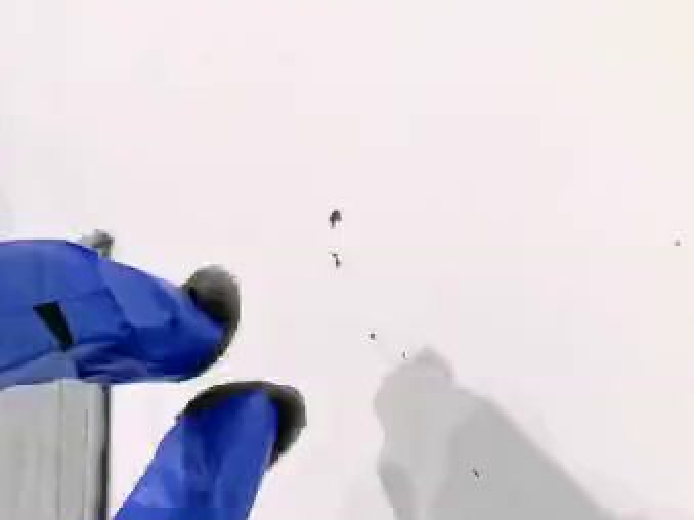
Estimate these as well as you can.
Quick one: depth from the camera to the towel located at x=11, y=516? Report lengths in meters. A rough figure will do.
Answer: Roughly 0.35 m.
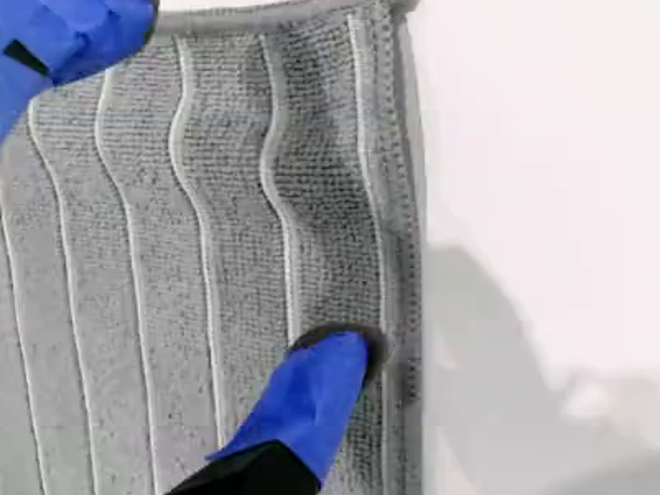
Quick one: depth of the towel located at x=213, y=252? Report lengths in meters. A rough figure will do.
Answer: Roughly 0.20 m.
